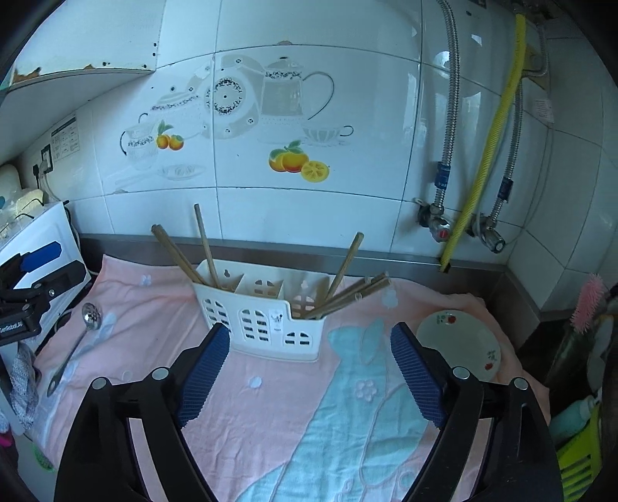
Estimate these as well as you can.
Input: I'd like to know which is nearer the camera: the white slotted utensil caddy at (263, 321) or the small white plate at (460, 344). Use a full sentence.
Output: Of the small white plate at (460, 344) and the white slotted utensil caddy at (263, 321), the one nearer the lens is the white slotted utensil caddy.
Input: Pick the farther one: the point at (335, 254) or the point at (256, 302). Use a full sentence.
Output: Between the point at (335, 254) and the point at (256, 302), the more distant from the lens is the point at (335, 254).
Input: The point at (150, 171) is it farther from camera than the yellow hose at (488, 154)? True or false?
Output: true
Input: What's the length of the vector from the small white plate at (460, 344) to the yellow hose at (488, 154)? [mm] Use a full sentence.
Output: In the real scene, the small white plate at (460, 344) and the yellow hose at (488, 154) are separated by 351 mm, point to point.
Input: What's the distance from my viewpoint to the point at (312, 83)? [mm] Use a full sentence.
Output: The photo places the point at (312, 83) at a depth of 284 mm.
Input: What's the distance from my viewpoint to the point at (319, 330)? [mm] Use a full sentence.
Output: Looking through the camera, the point at (319, 330) is about 327 mm away.
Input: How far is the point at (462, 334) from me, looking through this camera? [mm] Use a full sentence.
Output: The camera sees the point at (462, 334) at a depth of 391 mm.
